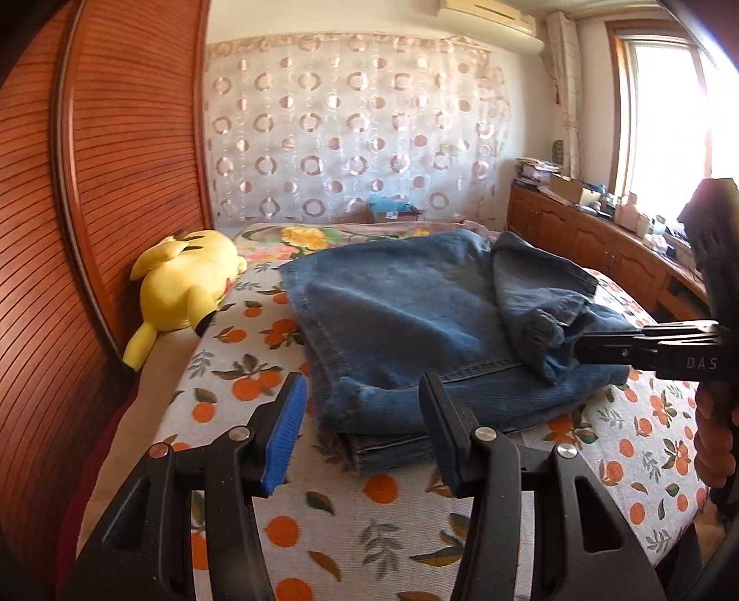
The point at (411, 230) sits 4.2 ft from the camera.
The depth at the point at (415, 351) is 0.7 ft.
The distance between the lens and the point at (274, 78) is 4.4 ft.
Compared with the point at (320, 483), the point at (259, 97) is farther from the lens by 4.1 ft.
